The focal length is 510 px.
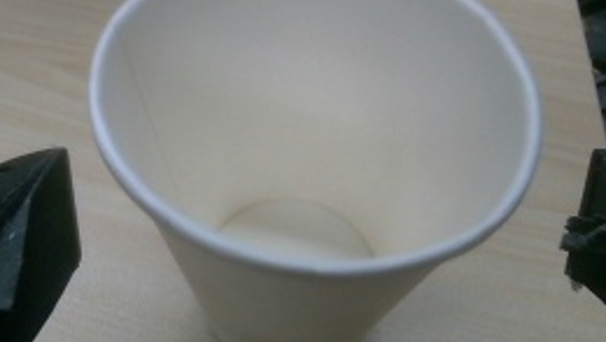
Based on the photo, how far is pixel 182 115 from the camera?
11.4 centimetres

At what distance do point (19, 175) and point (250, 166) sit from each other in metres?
0.081

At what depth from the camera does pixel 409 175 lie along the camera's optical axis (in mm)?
122

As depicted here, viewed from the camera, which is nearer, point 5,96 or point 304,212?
point 304,212

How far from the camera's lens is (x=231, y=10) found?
0.108 metres

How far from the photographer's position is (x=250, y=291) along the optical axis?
72 millimetres

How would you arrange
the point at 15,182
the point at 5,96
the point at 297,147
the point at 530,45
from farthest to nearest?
the point at 530,45, the point at 5,96, the point at 297,147, the point at 15,182

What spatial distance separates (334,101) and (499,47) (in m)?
0.049

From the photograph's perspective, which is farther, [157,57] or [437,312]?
[437,312]

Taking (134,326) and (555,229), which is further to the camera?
(555,229)

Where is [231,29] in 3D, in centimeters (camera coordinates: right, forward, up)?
(-1.6, 11.2, 3.2)

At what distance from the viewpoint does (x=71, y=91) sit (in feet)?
0.646

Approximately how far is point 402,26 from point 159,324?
0.345ft

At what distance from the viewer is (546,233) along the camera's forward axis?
172mm

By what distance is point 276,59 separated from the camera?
0.122 metres

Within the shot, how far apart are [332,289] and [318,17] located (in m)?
0.072

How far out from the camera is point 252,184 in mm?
160

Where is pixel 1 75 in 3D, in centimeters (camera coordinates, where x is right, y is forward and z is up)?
(-12.5, 19.9, 3.9)

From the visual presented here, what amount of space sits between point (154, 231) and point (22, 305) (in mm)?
94

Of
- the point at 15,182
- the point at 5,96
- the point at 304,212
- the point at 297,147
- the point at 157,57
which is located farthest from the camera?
the point at 5,96

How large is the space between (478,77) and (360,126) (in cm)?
4.2

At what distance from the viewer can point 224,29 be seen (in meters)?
0.111

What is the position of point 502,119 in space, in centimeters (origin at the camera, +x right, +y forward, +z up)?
(3.3, 8.5, 0.9)
